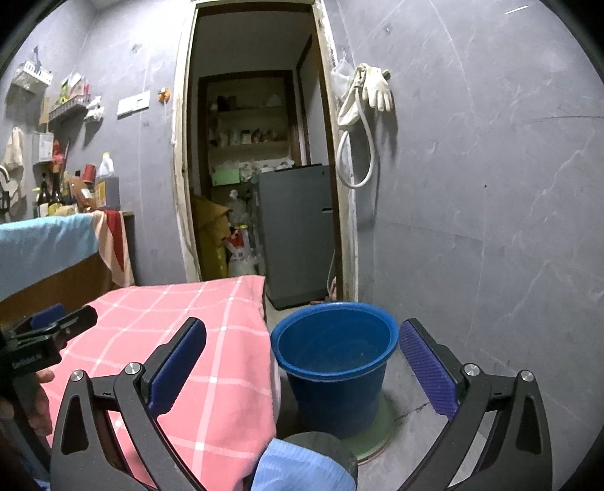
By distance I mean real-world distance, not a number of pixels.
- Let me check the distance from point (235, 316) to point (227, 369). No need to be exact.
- about 4 inches
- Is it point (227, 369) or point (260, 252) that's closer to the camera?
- point (227, 369)
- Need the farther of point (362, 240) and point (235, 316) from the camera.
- point (362, 240)
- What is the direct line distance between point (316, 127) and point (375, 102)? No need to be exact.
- about 43 inches
